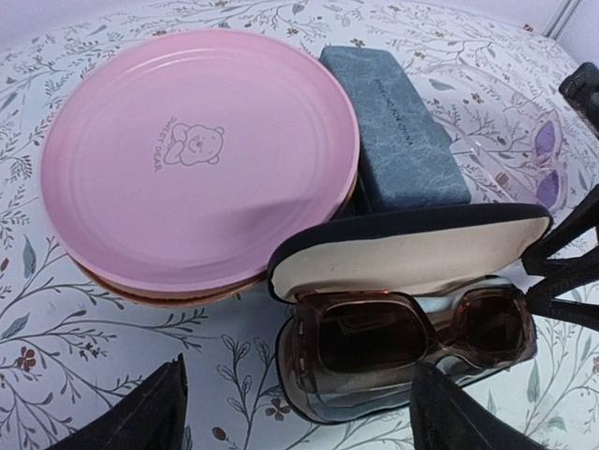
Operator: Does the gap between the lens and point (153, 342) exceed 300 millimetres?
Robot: no
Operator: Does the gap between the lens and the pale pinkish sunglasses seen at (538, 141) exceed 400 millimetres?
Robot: no
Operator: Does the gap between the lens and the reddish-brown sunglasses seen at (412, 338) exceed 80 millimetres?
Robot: yes
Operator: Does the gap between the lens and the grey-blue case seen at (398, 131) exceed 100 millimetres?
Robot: yes
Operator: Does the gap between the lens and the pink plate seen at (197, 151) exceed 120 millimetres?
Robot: yes
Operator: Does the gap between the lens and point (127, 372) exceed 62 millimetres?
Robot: yes
